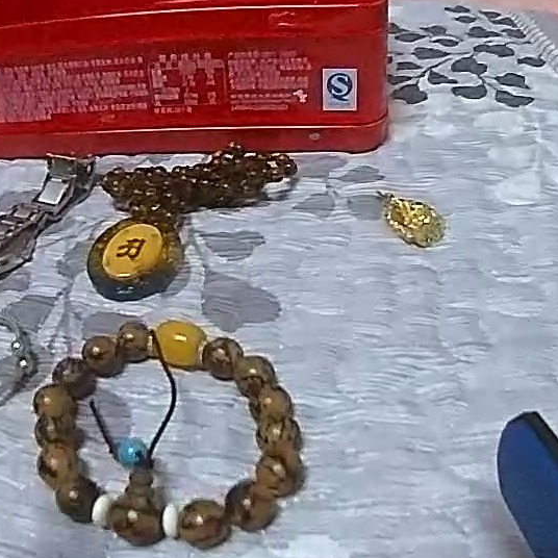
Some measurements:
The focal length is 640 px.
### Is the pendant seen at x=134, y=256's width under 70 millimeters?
yes

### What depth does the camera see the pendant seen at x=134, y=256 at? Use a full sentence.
The distance between the lens and the pendant seen at x=134, y=256 is 222 millimeters.

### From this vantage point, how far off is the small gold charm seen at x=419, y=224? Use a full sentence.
The distance between the lens and the small gold charm seen at x=419, y=224 is 228 millimeters.

